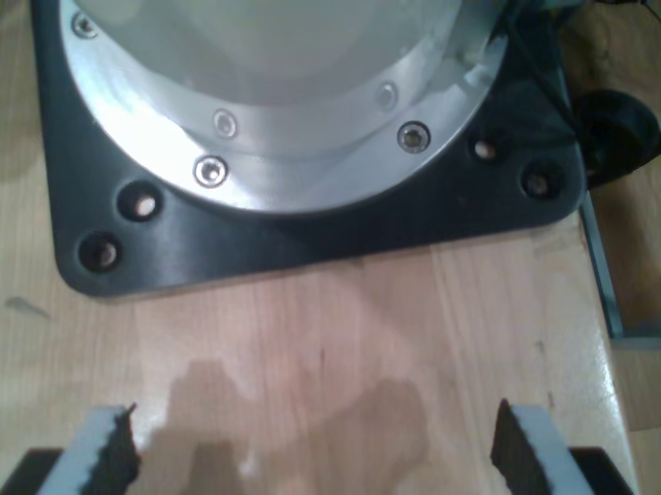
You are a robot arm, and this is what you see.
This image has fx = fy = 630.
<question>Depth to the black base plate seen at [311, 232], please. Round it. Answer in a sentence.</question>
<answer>The distance between the camera and the black base plate seen at [311, 232] comes out to 17 centimetres.</answer>
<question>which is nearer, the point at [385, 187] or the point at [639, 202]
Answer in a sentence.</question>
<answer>Measured from the camera, the closer of the point at [385, 187] and the point at [639, 202] is the point at [385, 187].</answer>
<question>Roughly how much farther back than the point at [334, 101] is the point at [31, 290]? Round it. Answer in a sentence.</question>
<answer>The depth of the point at [31, 290] exceeds that of the point at [334, 101] by 3 centimetres.</answer>
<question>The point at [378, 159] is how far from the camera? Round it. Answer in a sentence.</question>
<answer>Measured from the camera, the point at [378, 159] is 16 centimetres away.</answer>
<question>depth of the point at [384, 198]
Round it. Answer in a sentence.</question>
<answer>The picture puts the point at [384, 198] at a depth of 17 centimetres.</answer>
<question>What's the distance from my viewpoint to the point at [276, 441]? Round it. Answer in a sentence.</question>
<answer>Seen from the camera, the point at [276, 441] lies at a depth of 17 centimetres.</answer>
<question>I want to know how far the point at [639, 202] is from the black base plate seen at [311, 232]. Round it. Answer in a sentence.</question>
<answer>The direct distance between the point at [639, 202] and the black base plate seen at [311, 232] works out to 84 centimetres.</answer>
